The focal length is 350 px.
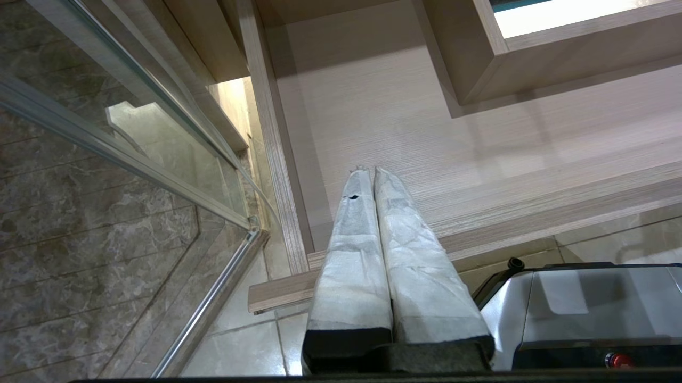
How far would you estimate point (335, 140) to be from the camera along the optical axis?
474 millimetres

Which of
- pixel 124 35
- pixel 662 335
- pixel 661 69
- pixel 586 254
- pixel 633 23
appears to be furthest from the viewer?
pixel 586 254

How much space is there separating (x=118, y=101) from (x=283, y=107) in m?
0.216

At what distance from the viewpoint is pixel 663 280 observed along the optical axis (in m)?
0.439

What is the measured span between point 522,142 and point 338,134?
25.4cm

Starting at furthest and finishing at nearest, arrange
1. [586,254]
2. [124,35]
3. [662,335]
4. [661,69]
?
[586,254] → [661,69] → [662,335] → [124,35]

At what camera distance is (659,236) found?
681 millimetres

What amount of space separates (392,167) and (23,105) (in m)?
0.368

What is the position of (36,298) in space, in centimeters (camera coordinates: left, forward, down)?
(57.3, 65.0, 19.1)

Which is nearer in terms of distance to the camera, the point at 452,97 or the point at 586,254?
the point at 452,97

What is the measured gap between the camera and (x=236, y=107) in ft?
2.150

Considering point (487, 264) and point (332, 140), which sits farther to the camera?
point (487, 264)

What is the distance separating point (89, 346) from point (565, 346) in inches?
30.16

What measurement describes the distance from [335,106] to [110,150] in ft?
0.952

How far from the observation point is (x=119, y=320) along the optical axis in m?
0.634

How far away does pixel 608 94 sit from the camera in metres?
0.490

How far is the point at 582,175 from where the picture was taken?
0.463 m

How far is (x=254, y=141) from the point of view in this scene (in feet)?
2.418

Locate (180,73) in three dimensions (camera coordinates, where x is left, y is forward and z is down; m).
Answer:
(0.202, 0.436, -0.157)

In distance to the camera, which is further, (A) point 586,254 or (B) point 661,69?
(A) point 586,254

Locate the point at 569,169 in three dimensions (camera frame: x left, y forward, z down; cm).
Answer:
(-31.0, 46.4, -3.7)

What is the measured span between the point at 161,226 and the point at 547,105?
2.300 ft

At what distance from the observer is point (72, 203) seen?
0.697m
